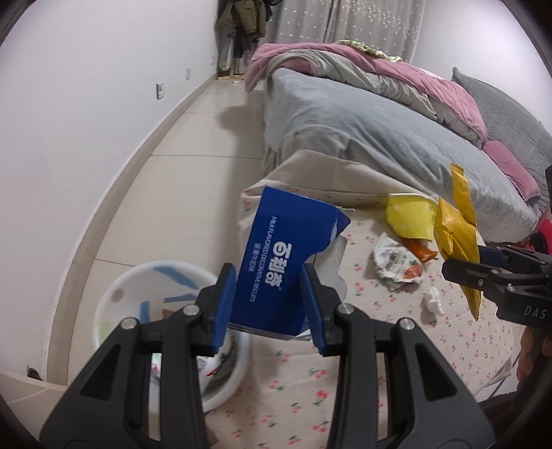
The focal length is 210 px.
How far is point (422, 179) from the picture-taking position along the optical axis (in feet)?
1.062

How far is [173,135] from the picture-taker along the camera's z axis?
1.048 metres

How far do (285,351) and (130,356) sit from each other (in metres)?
0.172

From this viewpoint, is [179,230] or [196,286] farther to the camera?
[179,230]

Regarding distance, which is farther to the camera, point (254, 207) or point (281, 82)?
point (281, 82)

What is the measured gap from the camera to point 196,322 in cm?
7.1

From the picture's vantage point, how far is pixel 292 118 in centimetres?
35.3

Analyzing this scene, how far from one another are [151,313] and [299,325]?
0.274m

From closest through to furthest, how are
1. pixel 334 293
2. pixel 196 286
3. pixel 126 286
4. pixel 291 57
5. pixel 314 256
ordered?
pixel 334 293 < pixel 314 256 < pixel 126 286 < pixel 196 286 < pixel 291 57

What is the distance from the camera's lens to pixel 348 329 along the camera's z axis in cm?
6.5

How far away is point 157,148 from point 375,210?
1022 millimetres

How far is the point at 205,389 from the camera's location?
19.6cm

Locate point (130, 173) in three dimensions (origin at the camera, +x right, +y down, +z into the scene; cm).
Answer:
(-56.5, -18.1, 72.9)

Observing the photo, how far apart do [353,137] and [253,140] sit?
87.1 centimetres

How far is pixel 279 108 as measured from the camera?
56.2 centimetres

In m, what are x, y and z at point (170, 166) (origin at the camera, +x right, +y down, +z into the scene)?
(-0.426, -0.223, 0.850)

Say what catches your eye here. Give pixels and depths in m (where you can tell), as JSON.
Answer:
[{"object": "small tissue wad", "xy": [432, 300], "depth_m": 0.210}, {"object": "blue box", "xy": [276, 262], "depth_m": 0.123}, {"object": "cherry-print cloth", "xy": [448, 345]}, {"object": "white printed wrapper", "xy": [396, 266], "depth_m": 0.263}, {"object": "white bin", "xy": [114, 296], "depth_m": 0.197}]

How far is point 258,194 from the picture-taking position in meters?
0.333
